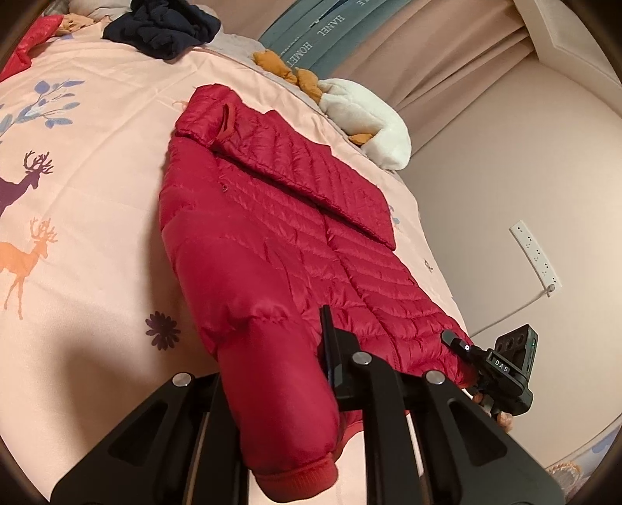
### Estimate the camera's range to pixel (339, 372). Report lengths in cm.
7.6

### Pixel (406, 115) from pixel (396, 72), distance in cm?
31.0

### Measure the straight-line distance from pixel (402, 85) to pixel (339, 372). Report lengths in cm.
163.6

